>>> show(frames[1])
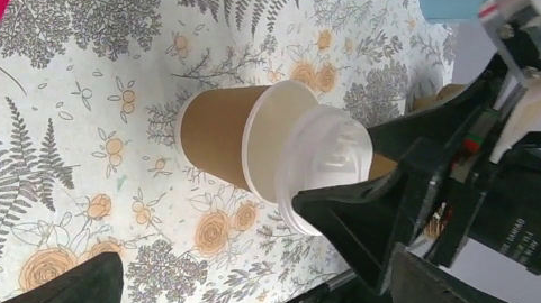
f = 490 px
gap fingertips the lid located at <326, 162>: 18.1 centimetres
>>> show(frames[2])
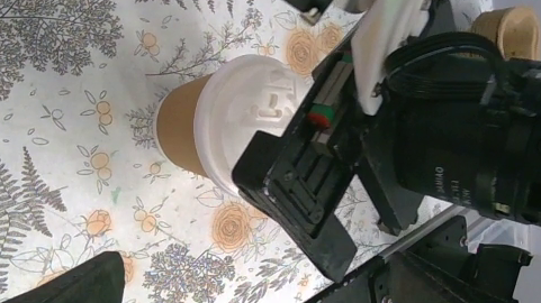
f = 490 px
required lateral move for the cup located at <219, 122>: left
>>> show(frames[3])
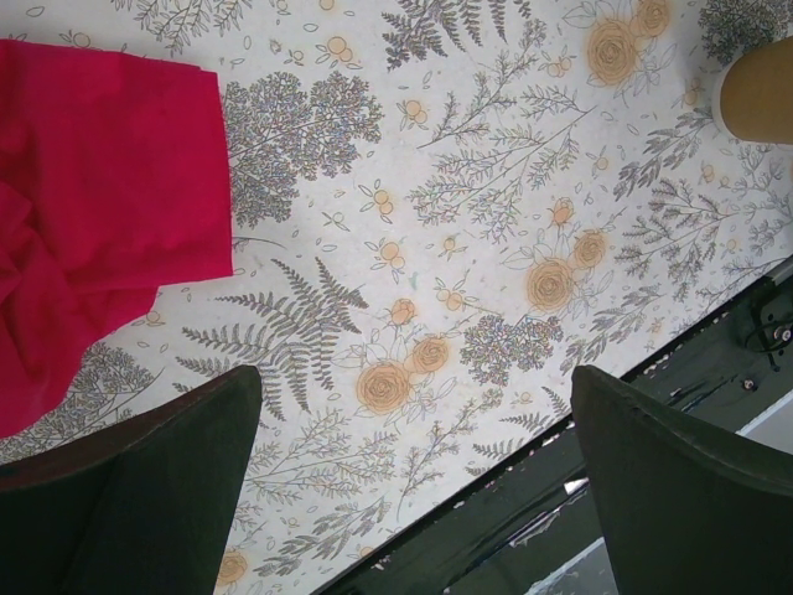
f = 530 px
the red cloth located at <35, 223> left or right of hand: left
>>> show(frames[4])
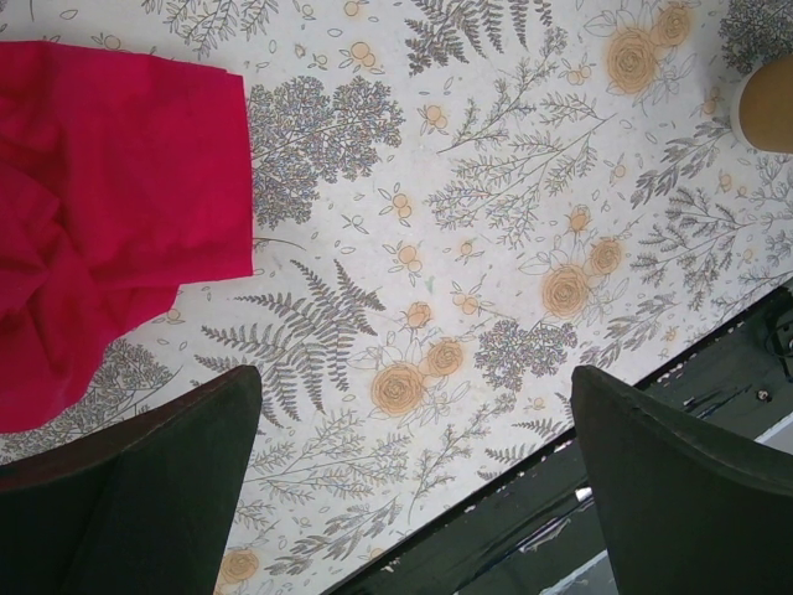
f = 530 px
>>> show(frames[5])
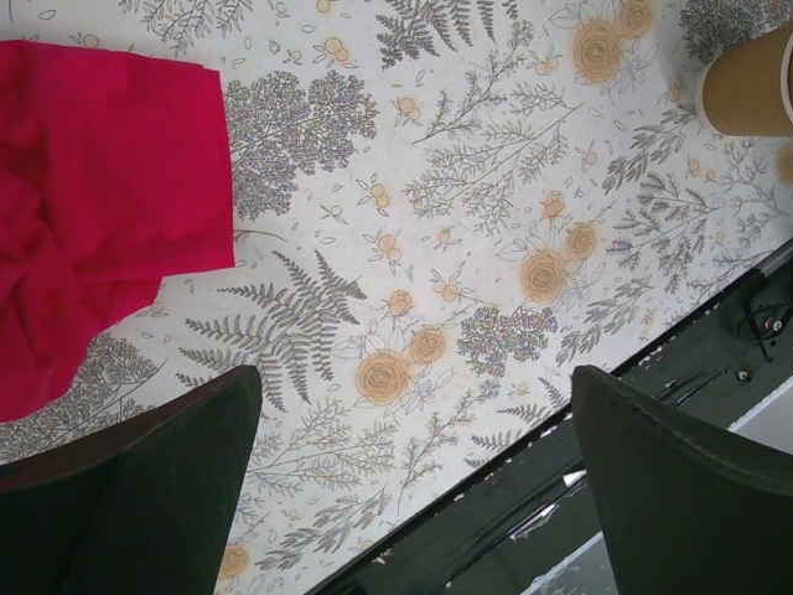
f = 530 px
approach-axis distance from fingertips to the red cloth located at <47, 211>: 14.9 centimetres
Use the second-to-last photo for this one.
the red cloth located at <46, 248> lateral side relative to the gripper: left
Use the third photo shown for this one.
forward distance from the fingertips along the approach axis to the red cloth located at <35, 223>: 13.6 centimetres
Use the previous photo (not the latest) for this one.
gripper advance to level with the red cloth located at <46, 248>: 12.6 centimetres
